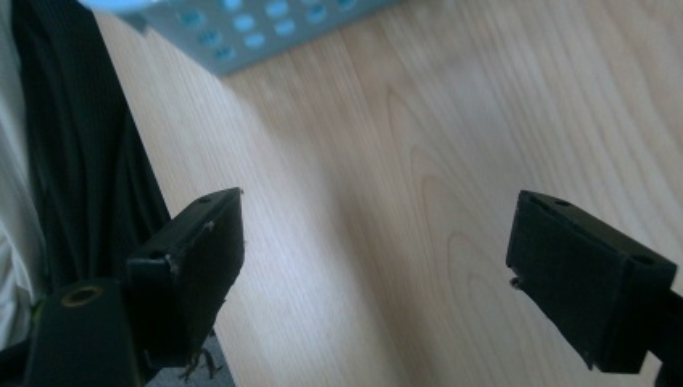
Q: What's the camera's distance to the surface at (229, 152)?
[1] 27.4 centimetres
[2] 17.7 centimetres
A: 2
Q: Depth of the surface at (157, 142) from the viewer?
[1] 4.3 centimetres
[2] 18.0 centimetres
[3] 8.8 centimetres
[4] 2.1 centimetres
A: 2
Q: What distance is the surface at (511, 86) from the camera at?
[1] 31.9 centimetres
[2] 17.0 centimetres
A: 2
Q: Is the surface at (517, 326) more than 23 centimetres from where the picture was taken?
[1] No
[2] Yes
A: 1
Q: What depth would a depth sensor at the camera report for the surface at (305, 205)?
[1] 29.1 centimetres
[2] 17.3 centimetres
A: 2
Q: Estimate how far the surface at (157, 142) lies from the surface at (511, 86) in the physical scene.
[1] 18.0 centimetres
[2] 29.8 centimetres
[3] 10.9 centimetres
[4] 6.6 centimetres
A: 1
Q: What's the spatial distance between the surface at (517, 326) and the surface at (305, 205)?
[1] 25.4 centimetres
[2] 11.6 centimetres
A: 2
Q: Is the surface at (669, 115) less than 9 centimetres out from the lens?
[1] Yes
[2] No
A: 2
